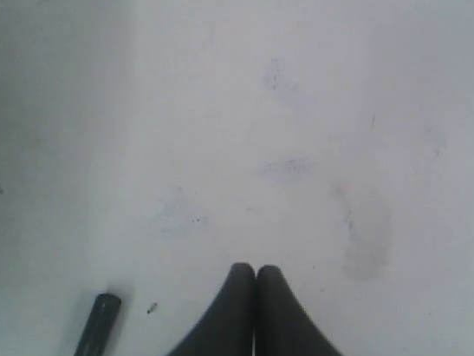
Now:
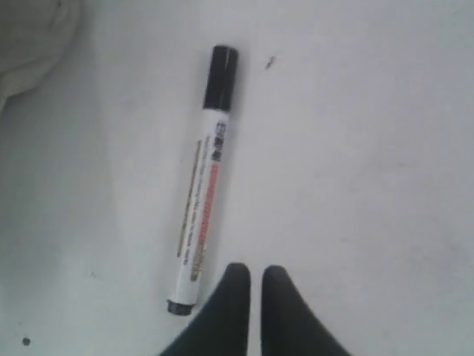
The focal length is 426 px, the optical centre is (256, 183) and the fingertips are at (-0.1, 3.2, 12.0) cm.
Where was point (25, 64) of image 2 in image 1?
out of view
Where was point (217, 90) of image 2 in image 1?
[90, 346]
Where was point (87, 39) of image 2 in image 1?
out of view
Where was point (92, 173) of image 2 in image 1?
out of view
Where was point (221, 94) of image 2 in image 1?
[95, 350]
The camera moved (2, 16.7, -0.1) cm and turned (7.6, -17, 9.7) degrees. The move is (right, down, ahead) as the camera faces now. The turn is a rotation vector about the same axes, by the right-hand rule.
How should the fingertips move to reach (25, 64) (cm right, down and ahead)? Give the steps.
In image 1: out of view, so can't triangulate
Depth by eye: about 23.9 cm
Right of the camera: about -12.8 cm
Down from the camera: about -6.6 cm
From the fingertips = (right, down, depth) - fingertips = (-12.8, -6.6, 23.9) - (-0.1, 3.2, 12.0) = (-12.7, -9.8, 11.9) cm
Between the fingers? no
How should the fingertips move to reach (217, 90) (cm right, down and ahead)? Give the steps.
In image 1: (90, 346)
Lens distortion: small
With the camera's turn undone = (90, 346) rotated by (-7.6, 17, -9.7) degrees = (252, 418)
Disparity in y = 418 - 90 = 328 px
Pixels from centre = 418 - 183 = 235 px
Depth = (focal length * move down - pixels from centre * move ahead) / disparity = (426 * 16.7 - 235 * (-0.1)) / 328 = (7114.2 - (-23.5)) / 328 = 7137.7 / 328 = 21.8 cm
Right of the camera = (x - centre x) * depth / focal length = (217 - 256) * 21.8 / 426 = -2.0 cm
Down from the camera = (y - centre y) * depth / focal length = (90 - 183) * 21.8 / 426 = -4.8 cm
From the fingertips = (right, down, depth) - fingertips = (-2.0, -4.8, 21.8) - (-0.1, 3.2, 12.0) = (-1.9, -8.0, 9.8) cm
Between the fingers? no
